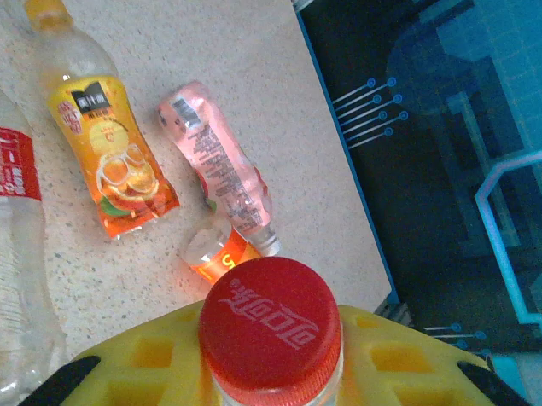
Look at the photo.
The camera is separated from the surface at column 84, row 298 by 27 centimetres.
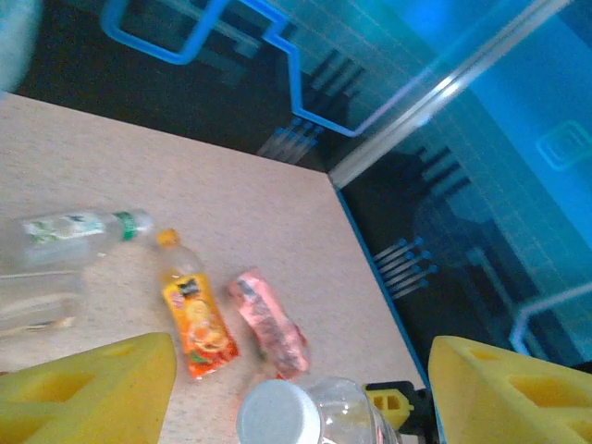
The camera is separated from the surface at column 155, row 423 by 8 centimetres.
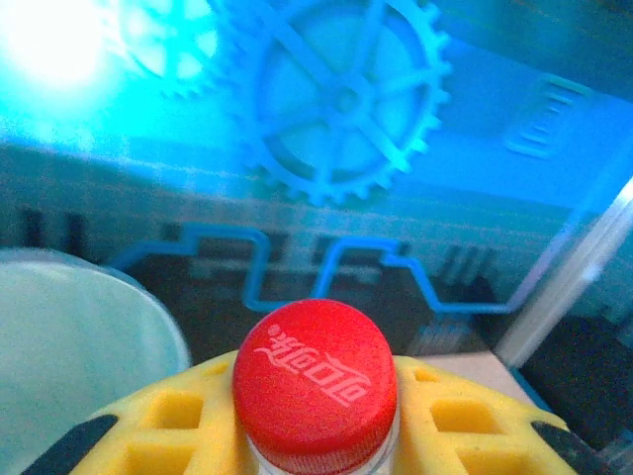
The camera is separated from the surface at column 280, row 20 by 40 centimetres.
